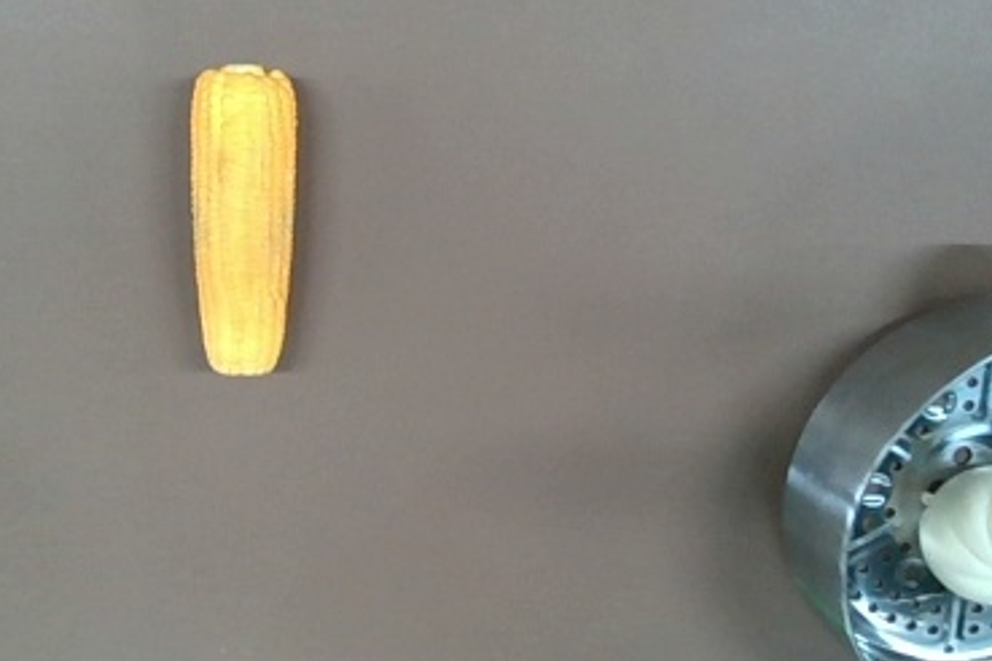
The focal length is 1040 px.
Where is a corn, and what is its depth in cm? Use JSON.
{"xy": [243, 106], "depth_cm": 49.3}
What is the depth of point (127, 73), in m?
0.527
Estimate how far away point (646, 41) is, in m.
0.532
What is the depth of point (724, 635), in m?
0.621
